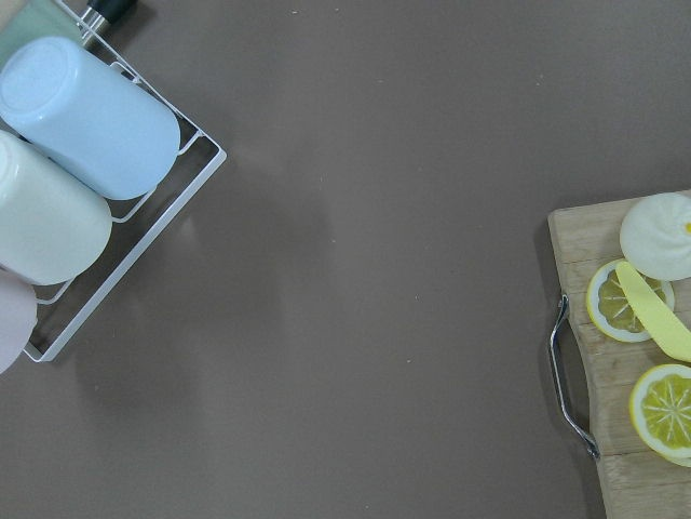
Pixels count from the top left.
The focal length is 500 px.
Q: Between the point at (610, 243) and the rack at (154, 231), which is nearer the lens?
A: the point at (610, 243)
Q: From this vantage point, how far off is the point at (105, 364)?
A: 39.4 cm
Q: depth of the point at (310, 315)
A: 38.3 cm
